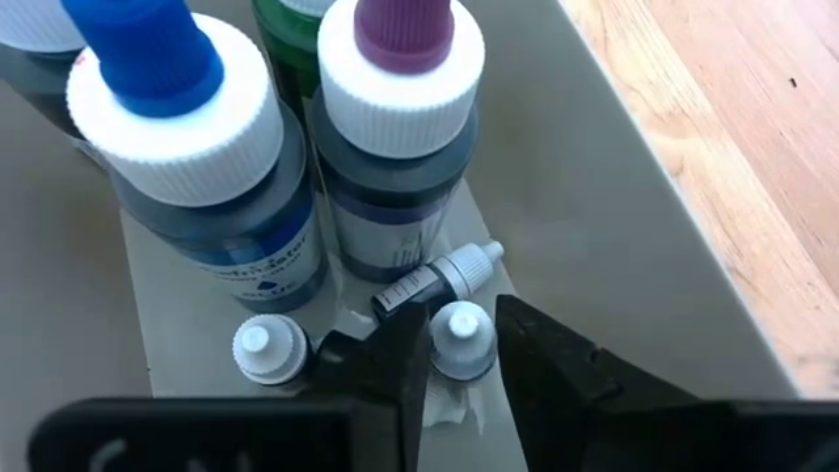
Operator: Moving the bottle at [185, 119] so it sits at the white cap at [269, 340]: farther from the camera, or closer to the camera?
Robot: farther
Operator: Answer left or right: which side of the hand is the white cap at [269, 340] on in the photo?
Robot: left
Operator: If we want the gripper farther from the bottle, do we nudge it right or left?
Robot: right
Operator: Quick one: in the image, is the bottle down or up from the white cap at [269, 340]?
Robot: up
